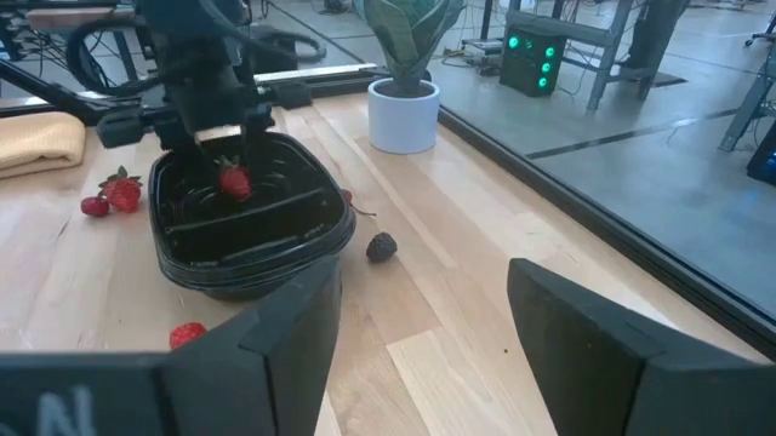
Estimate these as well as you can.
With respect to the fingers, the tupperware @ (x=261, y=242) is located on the left.
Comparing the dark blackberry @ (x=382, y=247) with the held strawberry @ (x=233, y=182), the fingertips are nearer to the dark blackberry.
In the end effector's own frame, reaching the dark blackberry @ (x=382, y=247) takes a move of 0.015 metres to the left, 0.092 metres down and 0.220 metres forward.
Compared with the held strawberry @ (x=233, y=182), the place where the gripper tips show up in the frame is lower.
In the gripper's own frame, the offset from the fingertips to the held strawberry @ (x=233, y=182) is 0.163 metres to the left, 0.050 metres down and 0.281 metres forward.
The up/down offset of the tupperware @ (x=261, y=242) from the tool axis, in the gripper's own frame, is 0.094 metres down.
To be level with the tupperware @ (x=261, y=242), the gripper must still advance 0.234 metres.
